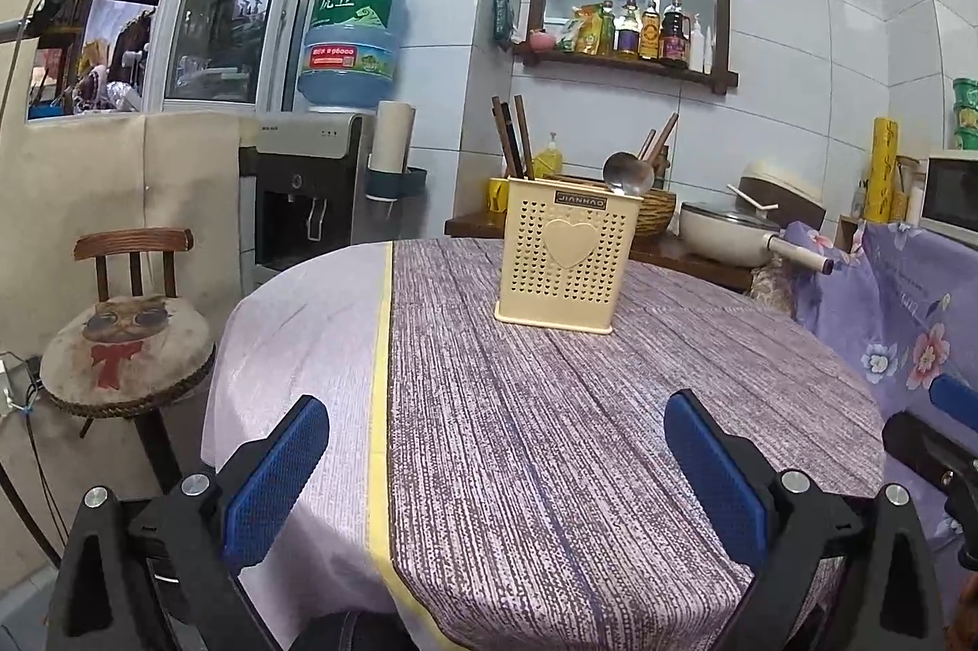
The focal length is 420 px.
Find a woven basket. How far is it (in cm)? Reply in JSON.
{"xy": [656, 211], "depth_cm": 99.0}
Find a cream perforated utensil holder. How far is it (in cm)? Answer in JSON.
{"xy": [569, 235], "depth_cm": 41.9}
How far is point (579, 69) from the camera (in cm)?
129.5
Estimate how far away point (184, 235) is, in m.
0.599
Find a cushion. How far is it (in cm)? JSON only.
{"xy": [160, 353], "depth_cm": 43.2}
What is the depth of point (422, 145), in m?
1.101
